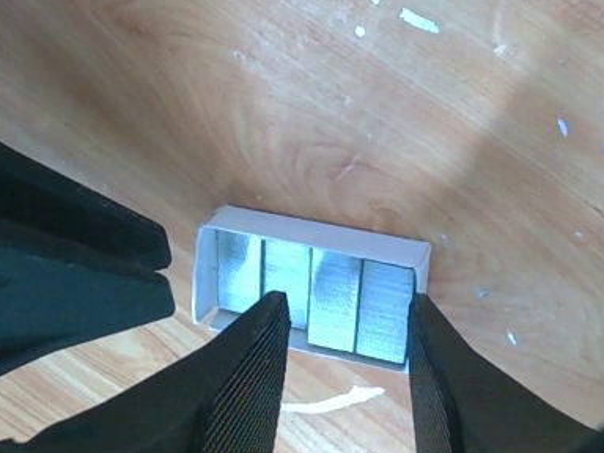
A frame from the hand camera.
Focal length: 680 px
Depth-wise, which is further back, pixel (290, 411) or pixel (82, 200)? -> Pixel (290, 411) lies farther out.
From this vantage point, how far off is pixel (551, 164), in cm? -> 14.4 cm, roughly.
From where the camera sits, does pixel (3, 120) lie nearer than pixel (55, 252)? -> nope
I want to know how far pixel (378, 44) is from the camera. In cm, please. -> Somewhere near 14.8 cm.
please estimate depth for pixel (354, 27)
In cm, please. -> Maybe 14.8 cm.
